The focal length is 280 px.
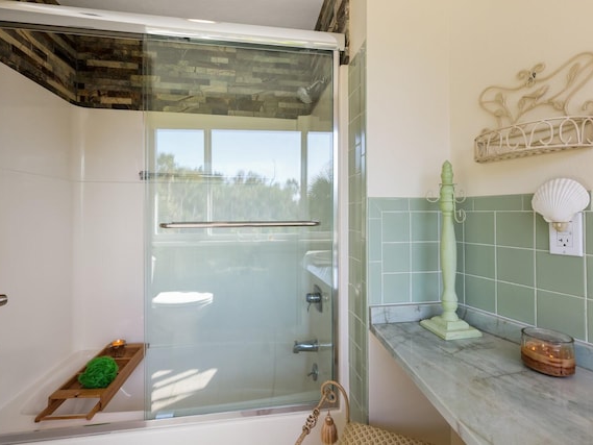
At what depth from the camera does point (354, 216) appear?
124cm

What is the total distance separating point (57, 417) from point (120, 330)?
0.82 metres

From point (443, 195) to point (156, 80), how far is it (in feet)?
4.38

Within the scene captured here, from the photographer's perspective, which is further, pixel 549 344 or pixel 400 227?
pixel 400 227

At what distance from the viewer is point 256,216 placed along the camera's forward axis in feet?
4.61

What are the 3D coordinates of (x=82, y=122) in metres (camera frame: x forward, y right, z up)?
(2.01, -1.49, 0.70)

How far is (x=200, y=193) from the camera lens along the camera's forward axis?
1.36 m

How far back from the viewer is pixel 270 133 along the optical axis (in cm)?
144

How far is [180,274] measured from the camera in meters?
1.39

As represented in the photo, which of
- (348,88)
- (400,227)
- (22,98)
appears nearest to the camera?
(400,227)

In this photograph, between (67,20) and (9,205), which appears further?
(9,205)

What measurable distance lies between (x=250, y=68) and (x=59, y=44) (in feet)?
4.58

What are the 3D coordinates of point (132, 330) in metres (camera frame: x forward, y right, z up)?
(2.07, -1.17, -0.78)

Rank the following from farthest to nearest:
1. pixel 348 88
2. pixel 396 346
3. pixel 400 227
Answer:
pixel 348 88, pixel 400 227, pixel 396 346

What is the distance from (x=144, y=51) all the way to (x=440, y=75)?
1.27m

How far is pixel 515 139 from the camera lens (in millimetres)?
818

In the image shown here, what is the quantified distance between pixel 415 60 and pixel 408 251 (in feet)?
2.39

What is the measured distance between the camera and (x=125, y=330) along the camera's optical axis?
2.06m

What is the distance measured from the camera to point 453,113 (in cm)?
106

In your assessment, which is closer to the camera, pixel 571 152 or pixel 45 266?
pixel 571 152

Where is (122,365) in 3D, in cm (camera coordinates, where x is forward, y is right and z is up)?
(183, -110, -91)

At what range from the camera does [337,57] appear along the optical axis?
1320 millimetres

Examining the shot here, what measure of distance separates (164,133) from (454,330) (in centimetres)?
143
